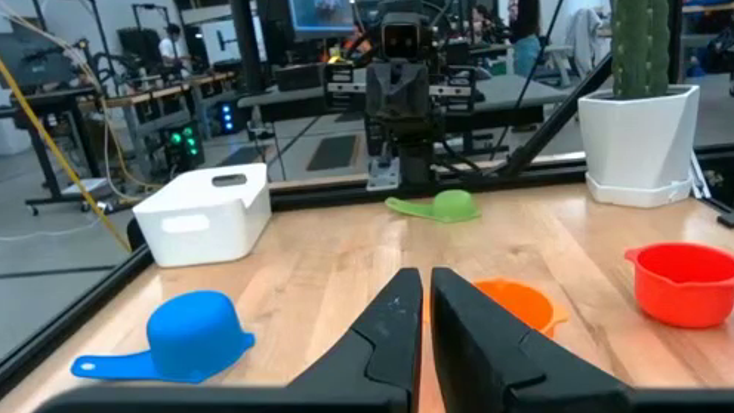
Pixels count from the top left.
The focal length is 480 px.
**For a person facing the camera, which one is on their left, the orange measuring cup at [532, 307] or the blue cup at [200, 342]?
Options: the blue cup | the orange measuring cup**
the orange measuring cup

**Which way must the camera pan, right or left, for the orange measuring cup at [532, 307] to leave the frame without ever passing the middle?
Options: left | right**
left

